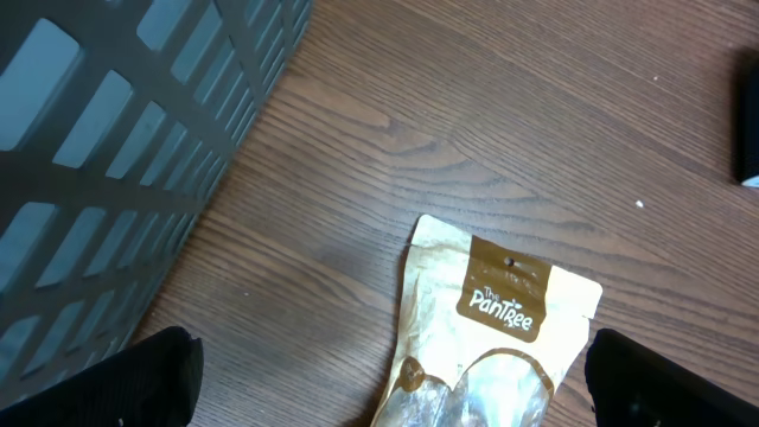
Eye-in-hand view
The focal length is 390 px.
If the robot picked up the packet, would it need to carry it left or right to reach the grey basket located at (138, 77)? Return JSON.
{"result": "left"}

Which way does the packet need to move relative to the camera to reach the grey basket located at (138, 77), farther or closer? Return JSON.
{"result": "closer"}

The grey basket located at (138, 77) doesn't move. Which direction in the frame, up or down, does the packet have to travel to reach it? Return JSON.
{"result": "up"}

